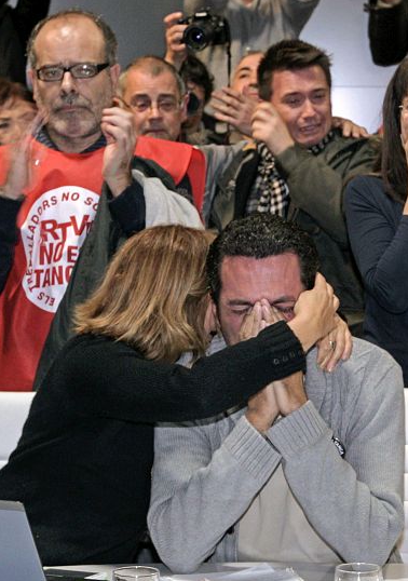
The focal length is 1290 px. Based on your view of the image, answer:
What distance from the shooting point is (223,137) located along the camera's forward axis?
169 inches

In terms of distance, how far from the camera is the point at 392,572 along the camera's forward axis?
205cm

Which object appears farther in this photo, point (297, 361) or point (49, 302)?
point (49, 302)

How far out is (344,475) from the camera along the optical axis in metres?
2.05

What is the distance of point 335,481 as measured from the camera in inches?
80.1

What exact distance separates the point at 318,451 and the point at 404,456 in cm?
26

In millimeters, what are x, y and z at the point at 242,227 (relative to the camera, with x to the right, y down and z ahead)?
(68, -113, 2291)

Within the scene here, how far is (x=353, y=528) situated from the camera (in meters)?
2.05

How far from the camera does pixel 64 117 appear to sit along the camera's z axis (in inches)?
124

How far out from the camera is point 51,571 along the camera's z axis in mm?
1990

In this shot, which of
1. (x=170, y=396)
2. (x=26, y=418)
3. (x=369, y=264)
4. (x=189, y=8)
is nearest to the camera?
(x=170, y=396)

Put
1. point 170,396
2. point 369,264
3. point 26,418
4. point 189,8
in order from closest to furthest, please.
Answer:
point 170,396, point 26,418, point 369,264, point 189,8

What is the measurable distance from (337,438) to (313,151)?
1.53 metres

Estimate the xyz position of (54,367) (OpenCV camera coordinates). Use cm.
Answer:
(-26, 13, 222)

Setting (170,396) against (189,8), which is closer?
(170,396)

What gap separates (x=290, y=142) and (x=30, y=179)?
739 millimetres

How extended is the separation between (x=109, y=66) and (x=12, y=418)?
1.13 metres

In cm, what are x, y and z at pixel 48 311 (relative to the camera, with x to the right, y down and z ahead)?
(-38, 5, 313)

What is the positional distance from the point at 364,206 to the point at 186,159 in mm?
559

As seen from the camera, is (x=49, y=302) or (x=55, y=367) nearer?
(x=55, y=367)

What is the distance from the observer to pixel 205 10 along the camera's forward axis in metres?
4.26

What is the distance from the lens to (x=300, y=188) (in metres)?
3.35

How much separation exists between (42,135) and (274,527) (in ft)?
4.66
